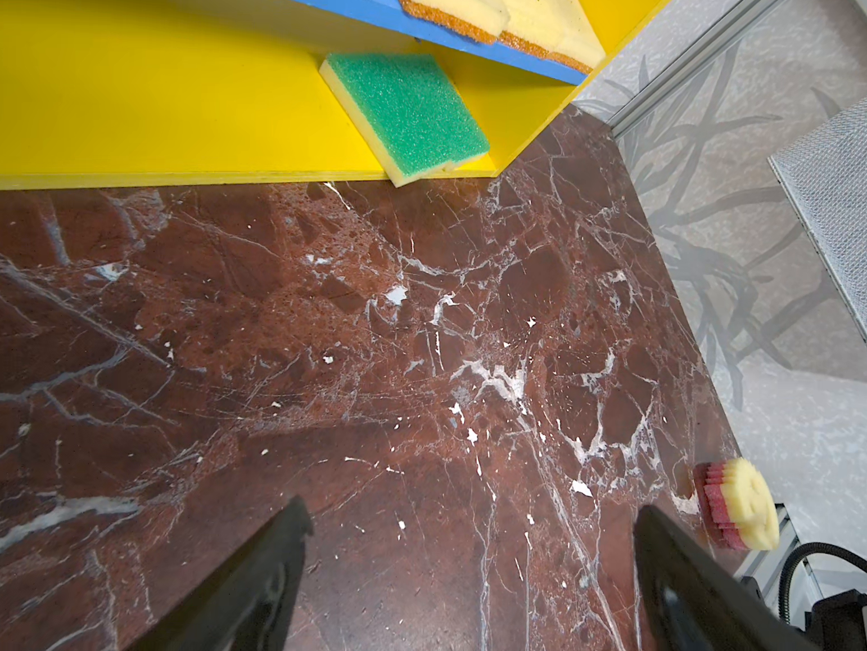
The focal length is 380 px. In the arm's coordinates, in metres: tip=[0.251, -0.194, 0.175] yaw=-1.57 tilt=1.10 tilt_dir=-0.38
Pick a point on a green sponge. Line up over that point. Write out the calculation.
Green sponge: at (398, 96)
Where the gripper would land: (289, 538)
Gap right in the image ≈ 0.014 m
Gap up in the image ≈ 0.337 m
Image right, in the arm's axes = (cos(yaw), sin(yaw)) = (cos(-1.57), sin(-1.57)) = (0.001, -1.000)
Image up, in the arm's axes = (-sin(yaw), cos(yaw)) = (1.000, 0.001)
Move = gap right · image right + gap up · image up = 0.014 · (0.001, -1.000) + 0.337 · (1.000, 0.001) = (0.337, -0.014) m
New position = tip + move = (0.251, -0.194) + (0.337, -0.014) = (0.588, -0.208) m
Distance to move = √(0.337² + (-0.014)²) = 0.337 m
Lined up already (within 0.02 m)? 0.337 ≥ 0.02, so no
